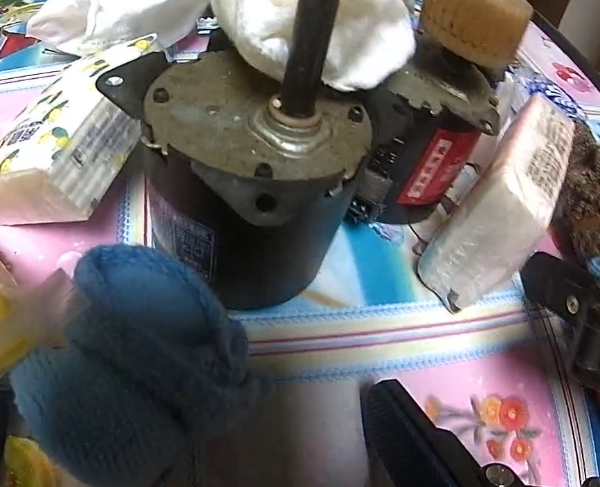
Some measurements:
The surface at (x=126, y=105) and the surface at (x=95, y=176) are 3.2 cm apart.
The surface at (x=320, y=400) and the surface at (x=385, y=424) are 2.2 cm apart.
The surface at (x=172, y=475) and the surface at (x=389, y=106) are 10.8 cm apart.
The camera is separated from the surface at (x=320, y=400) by 11.6 cm.
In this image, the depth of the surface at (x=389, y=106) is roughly 10.3 cm.
